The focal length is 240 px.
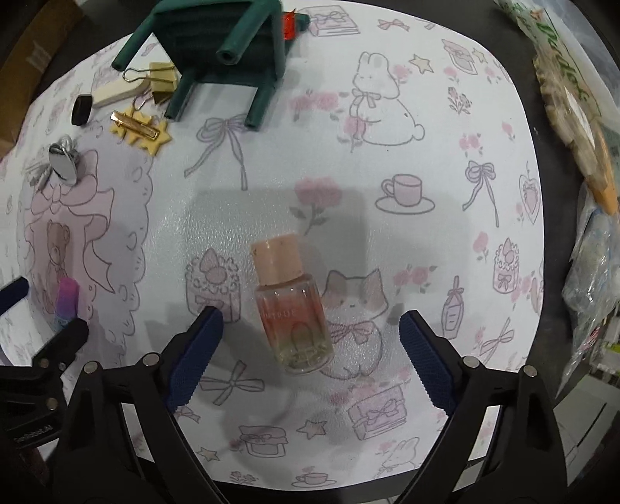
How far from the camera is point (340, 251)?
0.377 ft

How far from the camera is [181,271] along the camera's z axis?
0.362ft

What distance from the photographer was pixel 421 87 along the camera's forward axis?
4.46 inches

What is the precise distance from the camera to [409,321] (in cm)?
10.5

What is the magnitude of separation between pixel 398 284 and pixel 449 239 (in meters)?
0.04

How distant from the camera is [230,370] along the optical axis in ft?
0.38

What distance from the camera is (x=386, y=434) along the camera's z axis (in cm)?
12.1

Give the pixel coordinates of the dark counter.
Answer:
(548, 342)

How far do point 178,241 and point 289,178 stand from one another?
65 mm

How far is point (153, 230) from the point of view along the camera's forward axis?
10.8 centimetres

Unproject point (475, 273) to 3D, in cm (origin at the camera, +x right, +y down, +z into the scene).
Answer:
(10.0, 1.5, 11.9)

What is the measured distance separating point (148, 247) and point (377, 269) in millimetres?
122

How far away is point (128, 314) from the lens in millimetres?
108

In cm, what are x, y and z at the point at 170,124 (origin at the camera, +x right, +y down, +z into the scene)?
(-8.0, -7.2, 10.6)

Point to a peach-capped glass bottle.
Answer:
(291,306)

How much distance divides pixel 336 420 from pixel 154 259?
141mm
